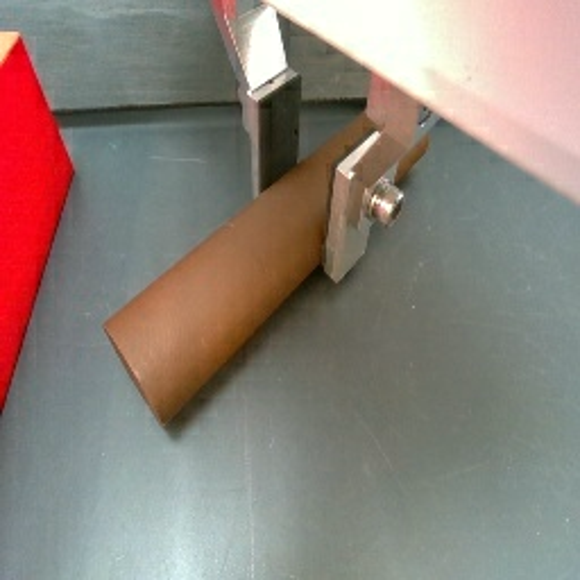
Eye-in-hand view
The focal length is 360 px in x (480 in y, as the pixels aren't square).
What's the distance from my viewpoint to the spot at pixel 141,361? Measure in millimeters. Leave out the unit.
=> 105
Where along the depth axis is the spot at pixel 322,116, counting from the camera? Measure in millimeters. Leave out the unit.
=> 202
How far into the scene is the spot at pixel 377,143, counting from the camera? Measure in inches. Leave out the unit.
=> 4.6
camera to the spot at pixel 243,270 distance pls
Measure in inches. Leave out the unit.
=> 4.9
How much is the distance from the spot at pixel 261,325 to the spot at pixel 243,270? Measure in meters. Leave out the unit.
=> 0.019
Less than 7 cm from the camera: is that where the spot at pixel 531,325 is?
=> no
